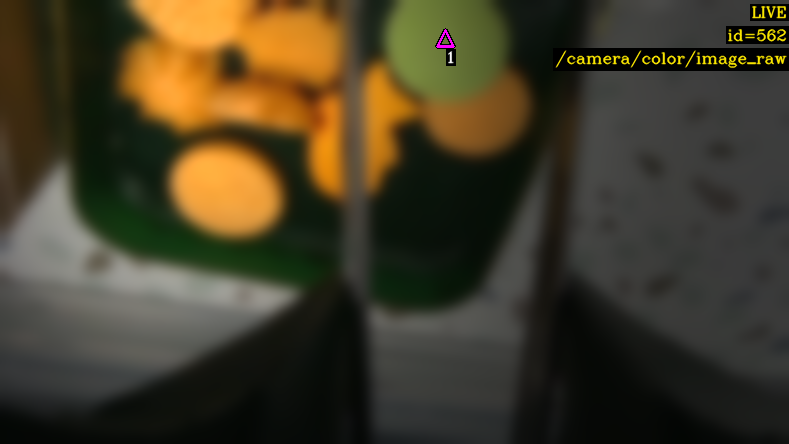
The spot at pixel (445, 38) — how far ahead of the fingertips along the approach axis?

11.4 cm.

